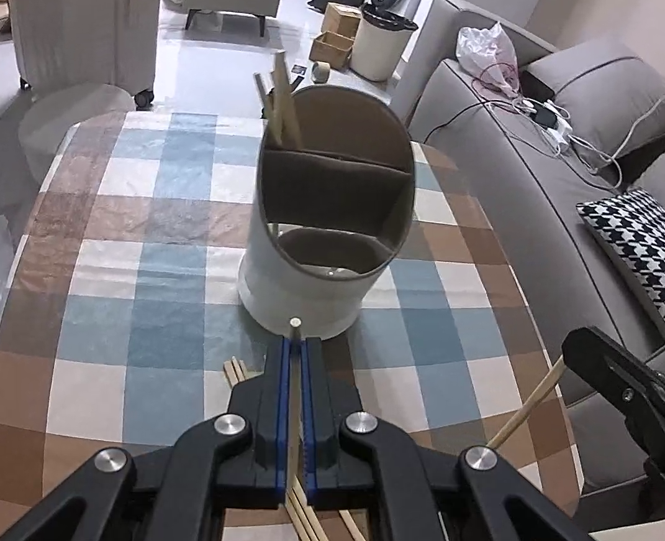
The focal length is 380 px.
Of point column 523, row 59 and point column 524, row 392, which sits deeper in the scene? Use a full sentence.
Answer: Between point column 523, row 59 and point column 524, row 392, the greater distance from the camera belongs to point column 523, row 59.
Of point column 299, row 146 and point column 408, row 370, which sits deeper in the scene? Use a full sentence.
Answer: Between point column 299, row 146 and point column 408, row 370, the greater distance from the camera belongs to point column 408, row 370.
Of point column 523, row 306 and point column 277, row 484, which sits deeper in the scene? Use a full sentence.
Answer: Between point column 523, row 306 and point column 277, row 484, the greater distance from the camera belongs to point column 523, row 306.
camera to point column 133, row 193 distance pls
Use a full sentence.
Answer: The picture puts point column 133, row 193 at a depth of 0.363 metres.
